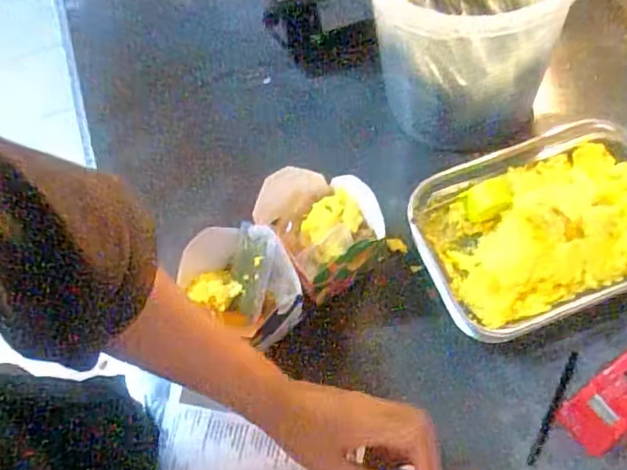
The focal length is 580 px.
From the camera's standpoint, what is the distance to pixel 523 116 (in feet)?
2.50

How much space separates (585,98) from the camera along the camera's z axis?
860 millimetres

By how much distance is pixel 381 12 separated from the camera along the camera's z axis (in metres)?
0.66

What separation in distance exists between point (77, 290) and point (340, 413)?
236mm

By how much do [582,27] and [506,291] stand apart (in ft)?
1.48

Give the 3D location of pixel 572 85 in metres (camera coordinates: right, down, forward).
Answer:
(0.385, -0.219, 0.859)

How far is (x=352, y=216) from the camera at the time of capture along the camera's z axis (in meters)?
0.67

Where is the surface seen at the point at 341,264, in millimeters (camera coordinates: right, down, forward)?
(32, 33, 623)

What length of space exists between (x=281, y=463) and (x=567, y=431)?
0.968 feet

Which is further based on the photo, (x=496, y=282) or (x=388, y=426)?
(x=496, y=282)

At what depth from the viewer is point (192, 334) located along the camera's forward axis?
0.48 m

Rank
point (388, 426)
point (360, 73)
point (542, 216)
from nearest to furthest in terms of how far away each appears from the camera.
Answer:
point (388, 426), point (542, 216), point (360, 73)

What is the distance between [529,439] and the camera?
1.913 feet

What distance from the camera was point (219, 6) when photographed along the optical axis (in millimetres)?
985

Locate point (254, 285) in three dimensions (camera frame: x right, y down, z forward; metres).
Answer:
(-0.064, 0.059, 0.655)

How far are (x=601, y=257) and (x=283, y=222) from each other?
36.2 centimetres

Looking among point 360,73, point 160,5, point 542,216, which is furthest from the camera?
point 160,5

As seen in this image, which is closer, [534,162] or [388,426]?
[388,426]

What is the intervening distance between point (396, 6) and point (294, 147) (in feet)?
1.07

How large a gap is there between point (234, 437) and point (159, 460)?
0.08m

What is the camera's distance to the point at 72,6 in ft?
3.70

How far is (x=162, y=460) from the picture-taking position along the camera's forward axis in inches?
22.38
